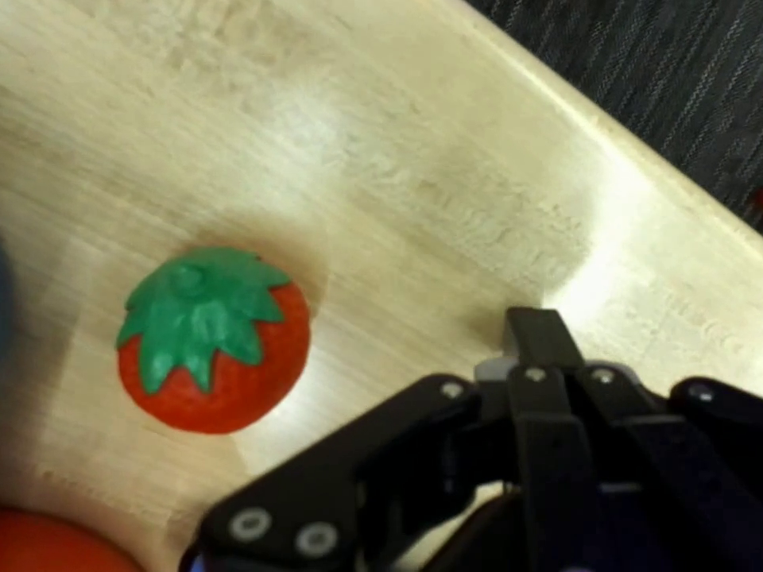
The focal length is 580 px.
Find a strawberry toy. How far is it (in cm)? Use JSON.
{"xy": [213, 340], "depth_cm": 12.3}
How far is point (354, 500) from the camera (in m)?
0.090
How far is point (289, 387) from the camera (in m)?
0.140
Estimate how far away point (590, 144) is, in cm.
15.8
